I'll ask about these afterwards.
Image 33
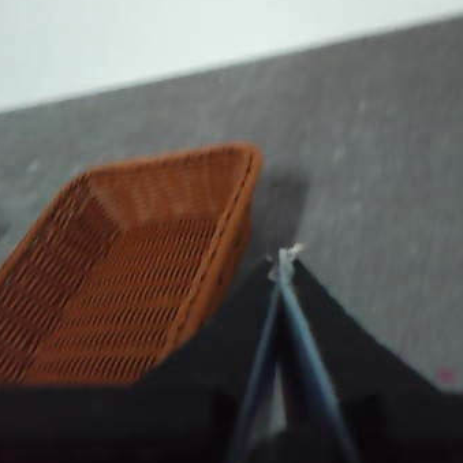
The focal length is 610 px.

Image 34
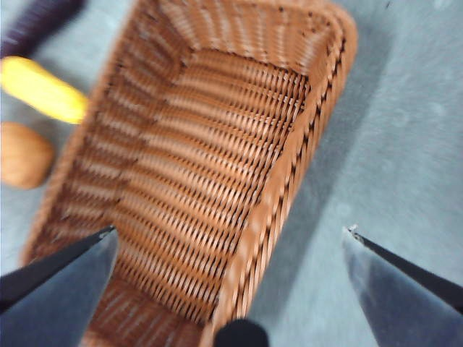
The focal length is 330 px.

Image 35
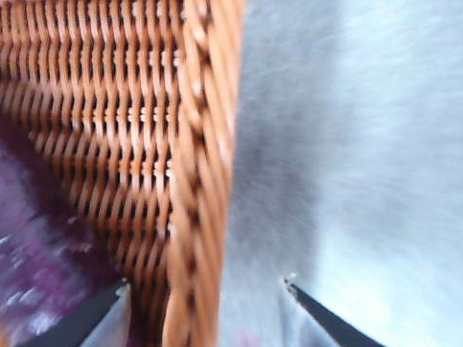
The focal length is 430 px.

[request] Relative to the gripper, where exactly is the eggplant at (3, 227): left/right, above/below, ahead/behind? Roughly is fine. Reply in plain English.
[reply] To touch the eggplant at (3, 227), the robot must shift its gripper 7cm left, 1cm up and 2cm forward.
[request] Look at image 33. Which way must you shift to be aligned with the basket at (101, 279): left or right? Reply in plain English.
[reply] To center on the basket at (101, 279), the arm must translate left.
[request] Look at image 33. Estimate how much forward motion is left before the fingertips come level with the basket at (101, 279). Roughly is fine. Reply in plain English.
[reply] The forward distance from the fingertips along the gripper's axis to the basket at (101, 279) is 32cm.
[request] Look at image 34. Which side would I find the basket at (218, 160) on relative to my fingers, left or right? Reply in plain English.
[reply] To center on the basket at (218, 160), the arm must translate left.
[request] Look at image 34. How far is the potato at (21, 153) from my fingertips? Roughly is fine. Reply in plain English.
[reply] The gap between the jaw tips and the potato at (21, 153) is about 28cm.
